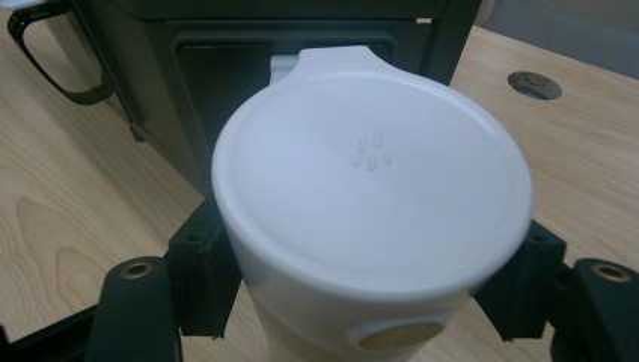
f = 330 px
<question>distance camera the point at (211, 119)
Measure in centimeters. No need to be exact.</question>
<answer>Approximately 16 centimeters</answer>
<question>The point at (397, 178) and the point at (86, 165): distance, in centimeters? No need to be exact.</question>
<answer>Approximately 27 centimeters</answer>
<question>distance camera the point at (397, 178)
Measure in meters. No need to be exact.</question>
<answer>Approximately 0.07 meters</answer>
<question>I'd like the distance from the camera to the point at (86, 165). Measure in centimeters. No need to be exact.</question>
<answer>Approximately 25 centimeters</answer>
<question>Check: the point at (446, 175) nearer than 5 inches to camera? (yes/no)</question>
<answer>Yes</answer>
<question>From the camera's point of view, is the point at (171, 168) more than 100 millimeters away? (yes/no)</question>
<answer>Yes</answer>
